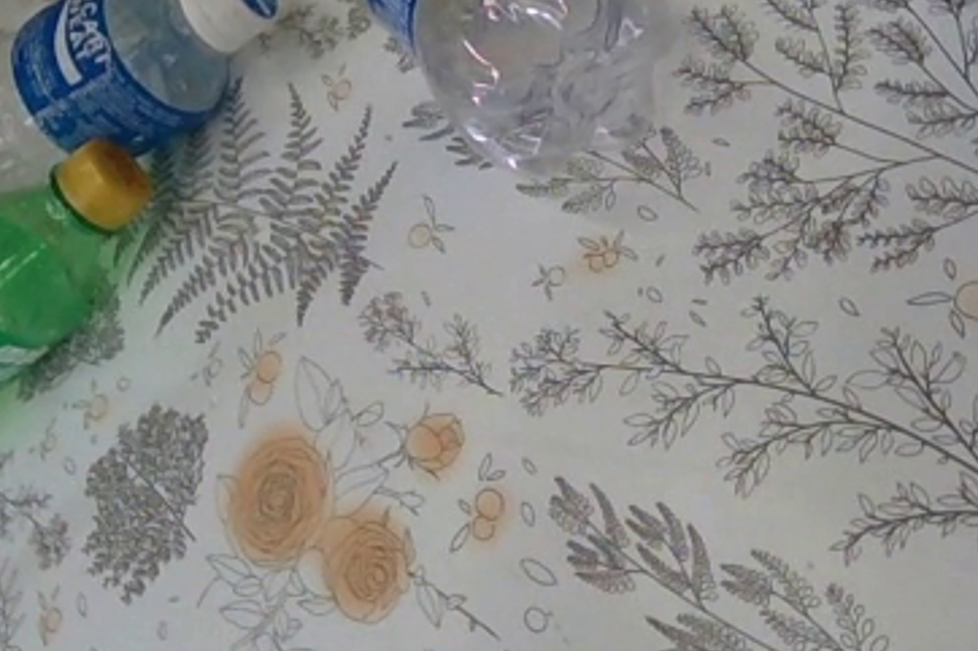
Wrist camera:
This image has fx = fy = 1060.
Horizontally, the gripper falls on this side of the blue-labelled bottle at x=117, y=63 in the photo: right
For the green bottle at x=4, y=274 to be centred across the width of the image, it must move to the right.
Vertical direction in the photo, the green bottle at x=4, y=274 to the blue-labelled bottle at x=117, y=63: up.
